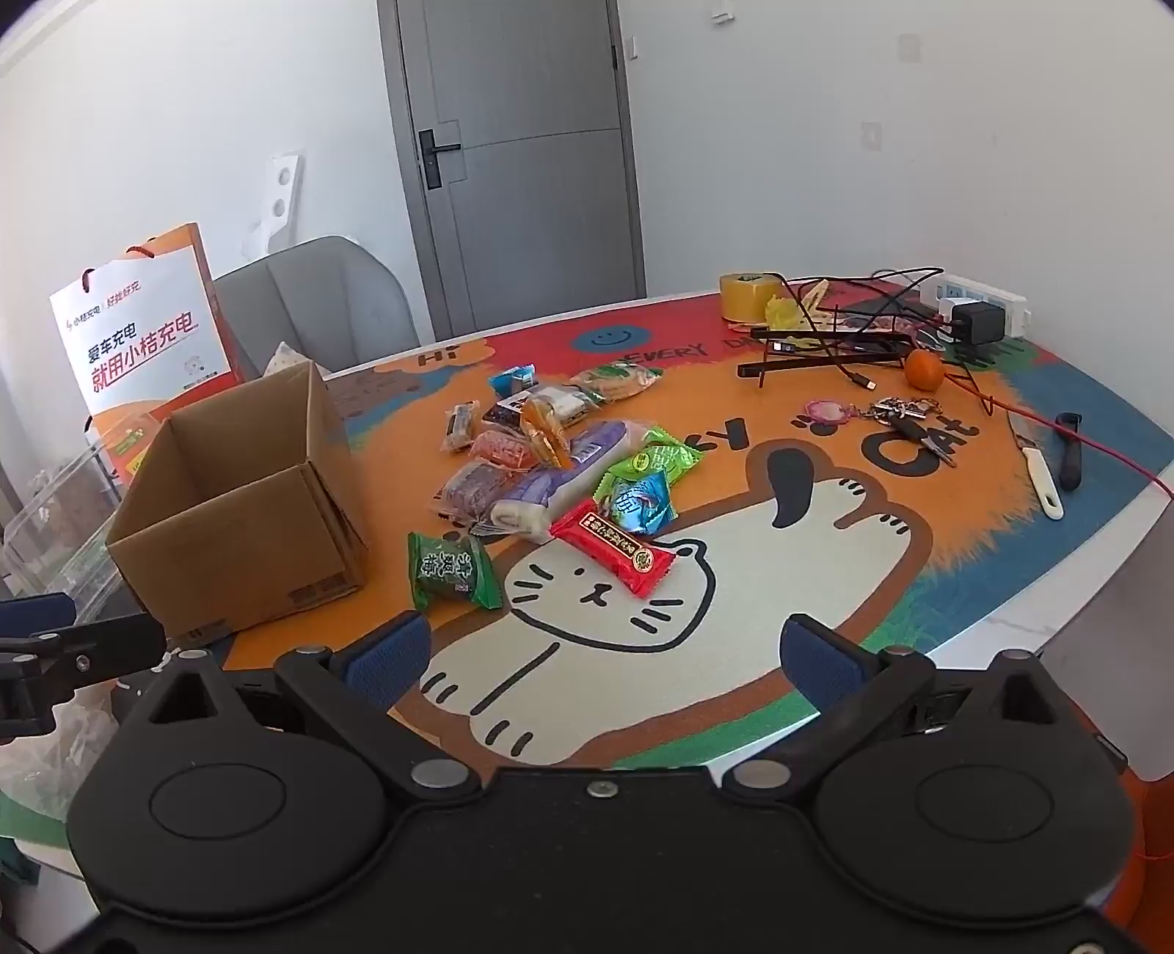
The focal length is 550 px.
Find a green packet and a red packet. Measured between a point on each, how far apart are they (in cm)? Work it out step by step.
Green packet: pixel (452, 569), depth ~ 29.6 cm
Red packet: pixel (613, 555), depth ~ 30.8 cm
Difference in the image plane ~ 9.1 cm
Depth difference = 30.8 - 29.6 = 1.2 cm
Total distance = sqrt(difference in the image plane**2 + depth difference**2) = sqrt(9.1**2 + 1.2**2) = 9.2 cm
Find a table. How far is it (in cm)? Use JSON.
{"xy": [1028, 588], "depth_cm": 26.0}
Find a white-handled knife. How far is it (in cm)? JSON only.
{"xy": [1039, 470], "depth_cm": 34.1}
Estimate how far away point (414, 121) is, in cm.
156.6
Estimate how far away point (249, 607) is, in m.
0.29
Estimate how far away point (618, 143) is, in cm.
182.1
